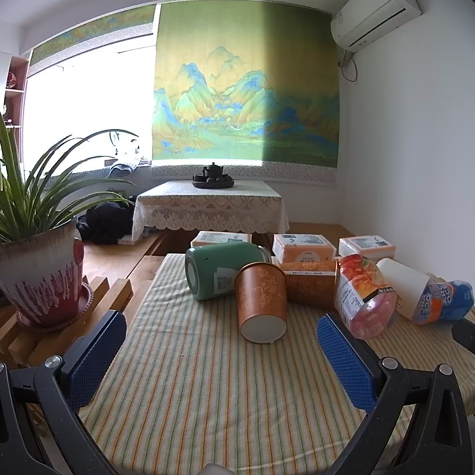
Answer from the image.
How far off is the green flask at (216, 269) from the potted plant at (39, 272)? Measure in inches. Roughly 9.4 in.
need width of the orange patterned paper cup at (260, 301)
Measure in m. Roughly 0.060 m.
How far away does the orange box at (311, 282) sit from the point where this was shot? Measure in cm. Roughly 30.4 cm.
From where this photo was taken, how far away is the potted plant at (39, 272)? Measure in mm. Roughly 223 mm.
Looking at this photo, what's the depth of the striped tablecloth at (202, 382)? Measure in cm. Roughly 20.6 cm.
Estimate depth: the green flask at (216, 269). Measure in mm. Roughly 313 mm.
